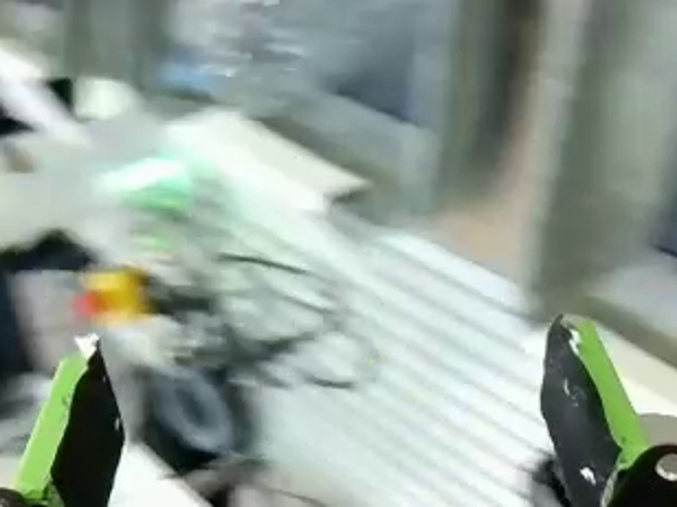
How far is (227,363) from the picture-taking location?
97.6 centimetres

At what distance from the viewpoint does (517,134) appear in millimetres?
462

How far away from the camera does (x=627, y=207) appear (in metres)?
0.40

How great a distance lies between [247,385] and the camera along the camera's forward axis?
3.199ft

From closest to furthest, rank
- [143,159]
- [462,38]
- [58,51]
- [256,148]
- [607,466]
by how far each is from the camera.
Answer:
[607,466], [462,38], [256,148], [58,51], [143,159]

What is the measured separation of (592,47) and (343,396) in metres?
0.60

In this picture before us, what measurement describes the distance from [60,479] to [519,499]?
706 millimetres

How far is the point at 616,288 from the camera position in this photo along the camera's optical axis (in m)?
0.41

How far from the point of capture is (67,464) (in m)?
0.12

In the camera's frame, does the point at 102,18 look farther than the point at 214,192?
No

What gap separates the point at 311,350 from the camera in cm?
87.8

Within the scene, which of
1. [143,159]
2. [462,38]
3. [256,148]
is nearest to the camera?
[462,38]

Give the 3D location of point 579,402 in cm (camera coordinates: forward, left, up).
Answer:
(12.9, -4.0, -2.5)

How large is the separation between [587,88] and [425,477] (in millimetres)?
575

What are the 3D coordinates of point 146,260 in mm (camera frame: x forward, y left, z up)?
(973, 236, -10)

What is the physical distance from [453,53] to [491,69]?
4.7 cm

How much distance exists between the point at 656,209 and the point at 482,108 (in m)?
0.11

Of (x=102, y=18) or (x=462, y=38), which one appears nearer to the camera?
(x=462, y=38)

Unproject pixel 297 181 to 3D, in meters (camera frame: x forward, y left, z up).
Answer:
(0.477, 0.024, 0.043)

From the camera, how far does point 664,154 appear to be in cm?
39.0

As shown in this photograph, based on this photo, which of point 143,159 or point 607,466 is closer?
point 607,466

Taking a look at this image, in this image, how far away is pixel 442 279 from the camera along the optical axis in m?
0.72

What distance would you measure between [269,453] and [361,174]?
0.59 meters
